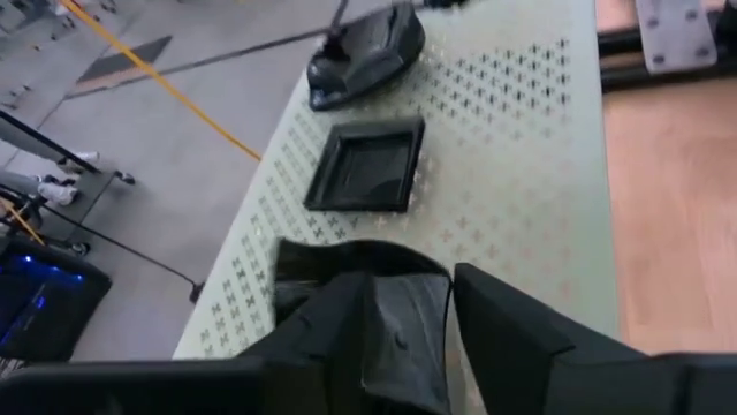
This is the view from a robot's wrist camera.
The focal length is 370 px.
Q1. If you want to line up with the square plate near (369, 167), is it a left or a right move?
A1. To center on the square plate near (369, 167), the arm must translate left.

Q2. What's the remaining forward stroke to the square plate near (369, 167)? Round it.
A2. The forward distance from the fingertips along the tool axis to the square plate near (369, 167) is 12 centimeters.

